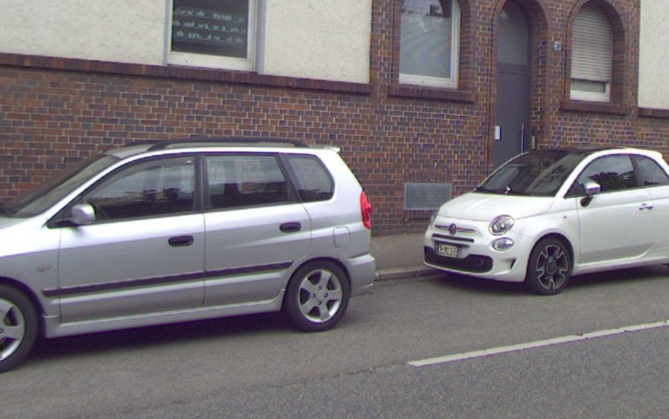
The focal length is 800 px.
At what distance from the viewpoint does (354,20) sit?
11489mm

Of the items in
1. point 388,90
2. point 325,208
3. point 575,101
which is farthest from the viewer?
point 575,101

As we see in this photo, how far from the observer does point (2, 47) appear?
9.08m

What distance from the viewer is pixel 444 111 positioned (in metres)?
12.4

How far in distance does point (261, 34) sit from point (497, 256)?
4.62 metres

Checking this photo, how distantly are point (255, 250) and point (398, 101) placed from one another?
6.04 meters

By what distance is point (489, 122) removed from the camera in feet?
43.1

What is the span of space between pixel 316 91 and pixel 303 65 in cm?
41

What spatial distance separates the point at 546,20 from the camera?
13196 millimetres

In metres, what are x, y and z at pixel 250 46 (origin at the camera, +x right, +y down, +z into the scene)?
(-1.14, -2.13, 10.83)

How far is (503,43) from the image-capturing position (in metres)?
13.3

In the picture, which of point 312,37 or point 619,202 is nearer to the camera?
point 619,202

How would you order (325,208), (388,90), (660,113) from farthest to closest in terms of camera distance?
1. (660,113)
2. (388,90)
3. (325,208)

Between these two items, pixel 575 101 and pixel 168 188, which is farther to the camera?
pixel 575 101

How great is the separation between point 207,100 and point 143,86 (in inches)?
33.8

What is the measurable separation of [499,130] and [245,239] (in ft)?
26.2

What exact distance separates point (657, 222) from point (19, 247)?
6920 mm

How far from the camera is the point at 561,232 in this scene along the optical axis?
837 centimetres

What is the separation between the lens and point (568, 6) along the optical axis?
44.0 ft

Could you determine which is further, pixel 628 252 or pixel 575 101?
pixel 575 101

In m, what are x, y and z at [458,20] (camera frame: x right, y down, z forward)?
(1.94, -2.85, 12.37)

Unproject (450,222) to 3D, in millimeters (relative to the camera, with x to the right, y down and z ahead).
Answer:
(1230, 128, 8533)

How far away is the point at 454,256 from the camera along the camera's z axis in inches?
340
